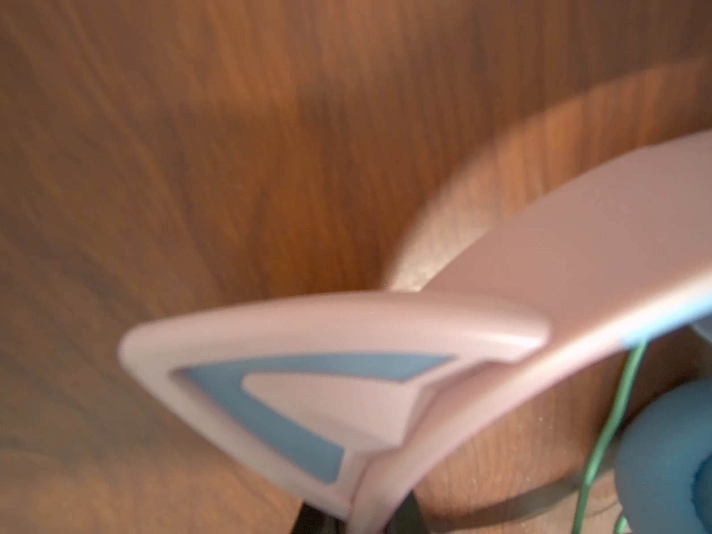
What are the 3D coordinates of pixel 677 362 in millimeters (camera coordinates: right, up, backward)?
(117, -32, -107)

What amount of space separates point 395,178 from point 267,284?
0.036 meters

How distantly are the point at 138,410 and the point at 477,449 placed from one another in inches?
4.26

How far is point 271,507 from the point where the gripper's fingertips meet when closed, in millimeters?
38

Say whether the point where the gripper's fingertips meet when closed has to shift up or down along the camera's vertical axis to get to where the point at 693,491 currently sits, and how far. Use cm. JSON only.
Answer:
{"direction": "down", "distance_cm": 2.0}

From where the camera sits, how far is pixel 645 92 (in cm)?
6.5

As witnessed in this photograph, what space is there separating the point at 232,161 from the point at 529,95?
0.061m

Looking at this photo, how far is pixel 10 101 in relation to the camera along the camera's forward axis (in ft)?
0.162

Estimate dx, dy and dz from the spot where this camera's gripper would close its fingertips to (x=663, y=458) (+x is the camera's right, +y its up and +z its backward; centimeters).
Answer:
(11.4, -1.2, -1.5)

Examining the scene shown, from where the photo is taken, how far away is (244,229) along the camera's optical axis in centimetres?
6.3

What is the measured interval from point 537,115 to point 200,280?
7.9 centimetres

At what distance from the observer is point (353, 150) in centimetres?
6.0

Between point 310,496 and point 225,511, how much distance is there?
5.8 centimetres

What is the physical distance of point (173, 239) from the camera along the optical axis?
0.062 m

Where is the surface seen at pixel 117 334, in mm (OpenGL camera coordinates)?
(-53, -14, -67)

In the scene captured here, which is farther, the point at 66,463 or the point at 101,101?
the point at 66,463

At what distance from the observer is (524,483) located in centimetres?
12.2

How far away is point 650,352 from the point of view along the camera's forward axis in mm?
102

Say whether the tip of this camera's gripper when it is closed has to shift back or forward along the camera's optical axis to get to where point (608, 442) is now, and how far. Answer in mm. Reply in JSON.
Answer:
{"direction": "forward", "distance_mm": 28}

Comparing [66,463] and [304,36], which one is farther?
[66,463]

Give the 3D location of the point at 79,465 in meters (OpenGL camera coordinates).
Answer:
(-0.075, -0.050, -0.080)

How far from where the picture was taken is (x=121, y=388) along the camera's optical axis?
0.240 feet

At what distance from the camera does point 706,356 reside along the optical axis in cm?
10.8

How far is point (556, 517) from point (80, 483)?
191 mm
